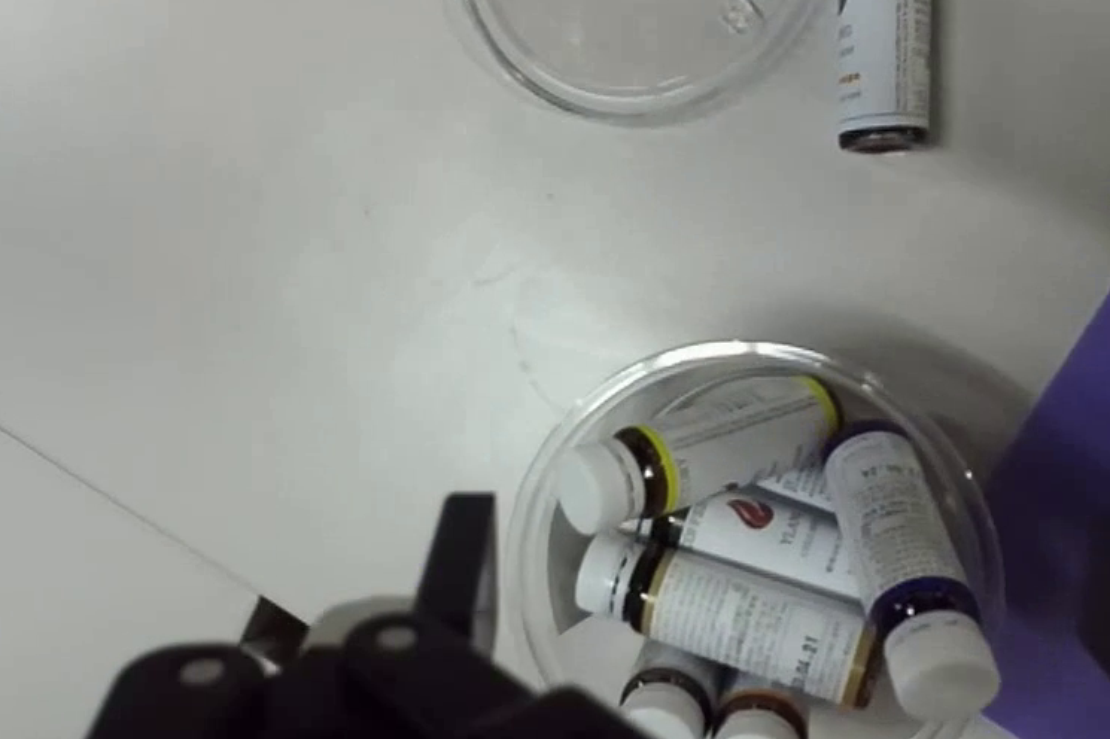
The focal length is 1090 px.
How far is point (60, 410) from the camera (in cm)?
39.1
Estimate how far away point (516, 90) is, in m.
0.337
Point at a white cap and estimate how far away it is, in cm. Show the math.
Pixel: (939, 659)
Opposite edges: (924, 616), (959, 719)
Apparent size = sqrt((959 - 924)^2 + (719 - 616)^2) = 109 px
Physical size ≈ 2.4 cm
Distance = focal length * physical size / apparent size = 1090 * 2.4 / 109 = 24.0 cm
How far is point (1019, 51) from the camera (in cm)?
30.0
